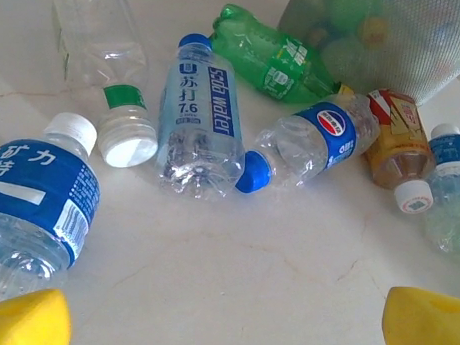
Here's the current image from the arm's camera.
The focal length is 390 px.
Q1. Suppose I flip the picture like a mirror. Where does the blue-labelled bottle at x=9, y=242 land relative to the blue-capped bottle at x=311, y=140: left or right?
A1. Right

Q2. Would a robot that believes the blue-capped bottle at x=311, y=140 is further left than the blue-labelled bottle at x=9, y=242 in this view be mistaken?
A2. Yes

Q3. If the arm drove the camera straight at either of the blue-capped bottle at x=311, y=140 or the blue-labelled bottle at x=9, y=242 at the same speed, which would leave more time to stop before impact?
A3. The blue-capped bottle

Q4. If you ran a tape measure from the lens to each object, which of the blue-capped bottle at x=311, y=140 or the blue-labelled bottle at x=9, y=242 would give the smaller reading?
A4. The blue-labelled bottle

